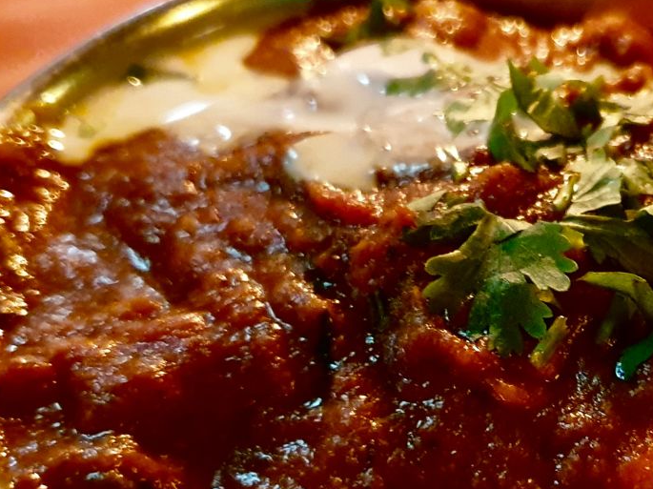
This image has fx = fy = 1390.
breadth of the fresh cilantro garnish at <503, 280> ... 19 mm
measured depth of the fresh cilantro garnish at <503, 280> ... 168 mm
